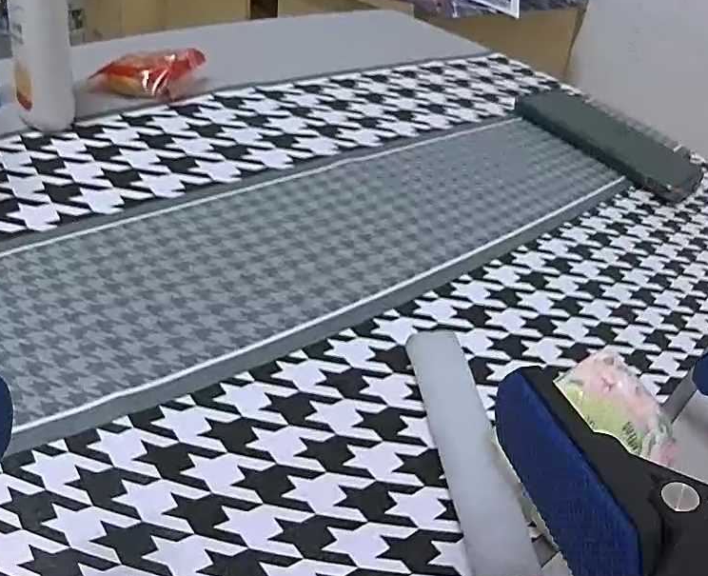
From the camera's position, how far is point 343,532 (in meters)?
0.17

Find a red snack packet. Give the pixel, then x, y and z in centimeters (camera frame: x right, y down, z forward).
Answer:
(153, 72), at (-14.1, -15.3, 38.1)

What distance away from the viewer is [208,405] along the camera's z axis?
0.20 m

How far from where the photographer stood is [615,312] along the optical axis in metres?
0.28

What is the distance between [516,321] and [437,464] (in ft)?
0.30

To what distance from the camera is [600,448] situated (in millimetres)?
90

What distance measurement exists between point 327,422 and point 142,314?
0.292ft

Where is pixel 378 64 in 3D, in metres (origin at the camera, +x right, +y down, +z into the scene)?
(0.026, -0.201, 0.508)

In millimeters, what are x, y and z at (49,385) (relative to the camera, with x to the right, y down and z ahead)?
(-110, 39, 194)

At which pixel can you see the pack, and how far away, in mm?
(624, 401), 202 mm

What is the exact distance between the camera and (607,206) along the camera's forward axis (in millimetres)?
363

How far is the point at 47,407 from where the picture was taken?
18.7 cm

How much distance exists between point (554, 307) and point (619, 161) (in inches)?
7.49

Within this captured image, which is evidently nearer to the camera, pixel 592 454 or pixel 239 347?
pixel 592 454

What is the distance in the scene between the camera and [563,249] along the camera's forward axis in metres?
0.32

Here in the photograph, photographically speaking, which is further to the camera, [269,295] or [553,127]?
[553,127]

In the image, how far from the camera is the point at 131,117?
365mm

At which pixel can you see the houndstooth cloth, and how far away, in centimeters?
(153, 472), 17.8 centimeters

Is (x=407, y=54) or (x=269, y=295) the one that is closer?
(x=269, y=295)

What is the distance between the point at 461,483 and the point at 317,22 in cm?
54.9
